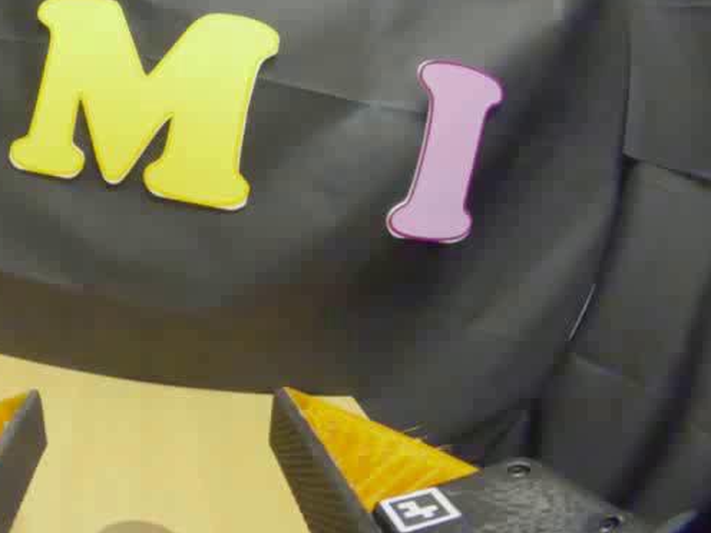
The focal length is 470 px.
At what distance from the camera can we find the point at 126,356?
2.182 ft

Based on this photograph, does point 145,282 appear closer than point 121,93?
No

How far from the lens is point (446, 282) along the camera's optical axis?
80.2cm

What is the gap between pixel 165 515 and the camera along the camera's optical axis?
1.403ft

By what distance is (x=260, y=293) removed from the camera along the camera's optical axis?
701 millimetres

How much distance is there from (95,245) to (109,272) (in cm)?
5.3

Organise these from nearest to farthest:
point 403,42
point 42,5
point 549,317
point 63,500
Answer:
point 63,500, point 42,5, point 403,42, point 549,317

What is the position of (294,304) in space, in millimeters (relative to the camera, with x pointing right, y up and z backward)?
(-95, -68, -728)

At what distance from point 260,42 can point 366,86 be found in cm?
17.8

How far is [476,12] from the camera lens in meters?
0.69

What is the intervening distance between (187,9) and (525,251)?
0.75m

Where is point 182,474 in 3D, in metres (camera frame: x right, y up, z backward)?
(-0.186, -0.311, -0.506)

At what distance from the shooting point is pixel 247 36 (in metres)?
0.57

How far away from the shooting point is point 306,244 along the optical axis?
2.271 feet

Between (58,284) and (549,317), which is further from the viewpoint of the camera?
(549,317)

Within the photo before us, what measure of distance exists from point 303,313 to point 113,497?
0.43 m

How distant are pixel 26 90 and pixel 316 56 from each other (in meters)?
0.45

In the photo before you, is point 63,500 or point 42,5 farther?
point 42,5

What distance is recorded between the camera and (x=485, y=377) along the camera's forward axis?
2.972 feet

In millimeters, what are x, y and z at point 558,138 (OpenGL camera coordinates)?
(413, 241, -797)

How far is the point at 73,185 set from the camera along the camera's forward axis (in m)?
0.56

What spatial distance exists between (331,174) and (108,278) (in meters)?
0.38

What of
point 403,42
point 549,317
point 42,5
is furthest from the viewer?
point 549,317
